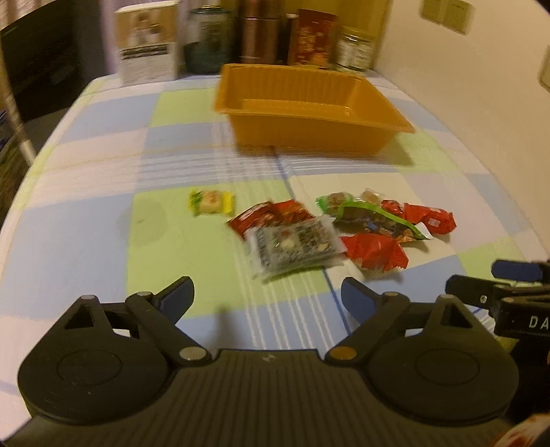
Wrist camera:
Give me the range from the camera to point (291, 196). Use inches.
About 11.3 in
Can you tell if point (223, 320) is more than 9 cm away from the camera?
Yes
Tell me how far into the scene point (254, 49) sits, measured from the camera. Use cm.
About 51.2 cm
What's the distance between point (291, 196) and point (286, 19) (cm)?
About 55.0 cm
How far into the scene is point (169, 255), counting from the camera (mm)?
About 221 mm
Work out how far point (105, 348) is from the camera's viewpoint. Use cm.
About 5.3 cm
